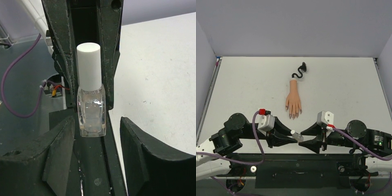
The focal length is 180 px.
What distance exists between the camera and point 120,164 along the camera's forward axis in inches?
16.72

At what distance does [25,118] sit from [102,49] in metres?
0.450

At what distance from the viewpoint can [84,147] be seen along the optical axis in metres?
0.452

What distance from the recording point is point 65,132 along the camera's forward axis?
0.352ft

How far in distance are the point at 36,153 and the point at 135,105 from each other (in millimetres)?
453

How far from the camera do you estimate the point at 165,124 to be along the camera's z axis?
1.523 feet

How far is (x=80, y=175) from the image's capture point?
0.418m

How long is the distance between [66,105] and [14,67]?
0.275m

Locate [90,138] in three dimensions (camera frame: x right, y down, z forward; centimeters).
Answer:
(-2.1, 10.7, 47.4)

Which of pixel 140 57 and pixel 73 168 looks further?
pixel 140 57

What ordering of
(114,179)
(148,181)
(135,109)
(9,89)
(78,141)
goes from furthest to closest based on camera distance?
(9,89) > (135,109) > (78,141) > (114,179) > (148,181)

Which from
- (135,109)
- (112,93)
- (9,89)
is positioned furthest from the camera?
(9,89)

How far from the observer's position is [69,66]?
0.457ft

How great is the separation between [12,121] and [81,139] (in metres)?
0.219

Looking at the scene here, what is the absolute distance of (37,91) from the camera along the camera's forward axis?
0.570 m

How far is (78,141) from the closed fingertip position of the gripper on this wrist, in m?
0.330

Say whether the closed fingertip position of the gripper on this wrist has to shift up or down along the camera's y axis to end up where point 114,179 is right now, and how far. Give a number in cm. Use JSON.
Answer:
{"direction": "down", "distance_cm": 17.2}

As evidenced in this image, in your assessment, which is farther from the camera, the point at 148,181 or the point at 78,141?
the point at 78,141

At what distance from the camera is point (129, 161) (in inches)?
3.65

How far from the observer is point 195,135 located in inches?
17.30

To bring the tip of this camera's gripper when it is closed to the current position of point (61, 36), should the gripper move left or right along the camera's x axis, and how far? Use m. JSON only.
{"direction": "left", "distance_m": 0.027}

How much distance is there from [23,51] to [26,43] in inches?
1.94

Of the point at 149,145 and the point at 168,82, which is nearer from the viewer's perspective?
the point at 149,145

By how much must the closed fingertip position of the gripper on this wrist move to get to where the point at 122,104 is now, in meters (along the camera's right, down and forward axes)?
(0.073, -0.001, 0.363)

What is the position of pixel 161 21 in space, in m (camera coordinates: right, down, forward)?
(0.255, -0.305, 0.698)

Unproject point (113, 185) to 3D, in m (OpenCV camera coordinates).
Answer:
(0.035, 0.201, 0.402)

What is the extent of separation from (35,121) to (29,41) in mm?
371
